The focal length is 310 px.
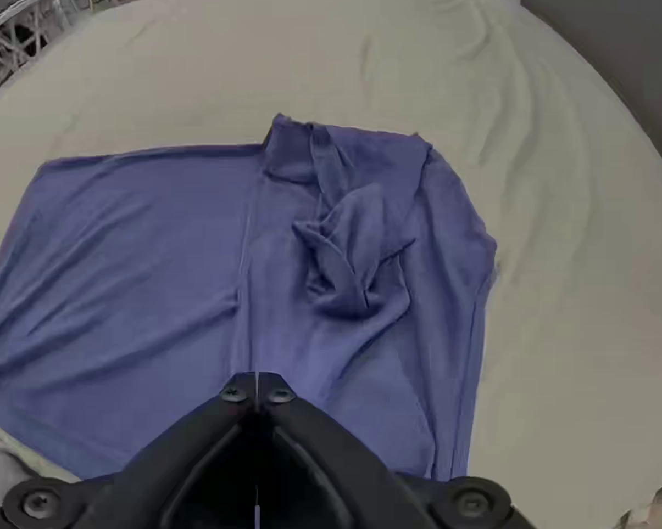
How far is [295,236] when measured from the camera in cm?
28.8

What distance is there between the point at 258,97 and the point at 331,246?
0.267 m

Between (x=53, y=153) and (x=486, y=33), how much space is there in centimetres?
94.0

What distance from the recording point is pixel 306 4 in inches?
23.63

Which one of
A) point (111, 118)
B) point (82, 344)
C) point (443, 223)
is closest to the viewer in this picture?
point (82, 344)

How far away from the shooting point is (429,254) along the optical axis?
0.287 metres

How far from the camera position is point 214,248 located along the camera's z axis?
27.9cm

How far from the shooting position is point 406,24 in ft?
1.773

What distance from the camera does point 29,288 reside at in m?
0.229

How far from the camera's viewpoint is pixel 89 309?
232mm

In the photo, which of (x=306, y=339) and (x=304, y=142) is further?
(x=304, y=142)

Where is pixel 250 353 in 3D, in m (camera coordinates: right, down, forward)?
(-0.060, 0.070, 0.232)

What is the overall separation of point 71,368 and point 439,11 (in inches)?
39.55

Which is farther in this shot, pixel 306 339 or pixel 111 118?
pixel 111 118

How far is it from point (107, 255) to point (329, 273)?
0.747 feet

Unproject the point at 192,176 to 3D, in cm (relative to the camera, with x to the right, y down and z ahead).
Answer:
(-15.5, -10.0, 31.9)

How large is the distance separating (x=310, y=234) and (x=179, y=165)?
0.187m

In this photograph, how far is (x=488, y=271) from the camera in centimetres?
28.1

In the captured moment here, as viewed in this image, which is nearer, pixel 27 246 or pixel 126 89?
pixel 27 246

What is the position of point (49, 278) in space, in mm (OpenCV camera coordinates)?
(-299, 22, 241)

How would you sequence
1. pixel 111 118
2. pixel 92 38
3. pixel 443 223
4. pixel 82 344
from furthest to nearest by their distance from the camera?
1. pixel 92 38
2. pixel 111 118
3. pixel 443 223
4. pixel 82 344

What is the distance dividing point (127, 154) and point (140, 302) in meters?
0.226

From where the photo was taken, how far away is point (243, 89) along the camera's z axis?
401 millimetres
